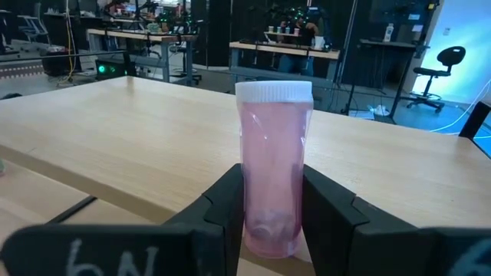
Ranking the shelf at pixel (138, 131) and the pink bottle by distance from the camera, which comes out farther?
the shelf

will need to grip the pink bottle, how wide is it
2 centimeters

Not the pixel distance, the real one: how far is the pink bottle at pixel (273, 165) from the shelf?
14 centimeters

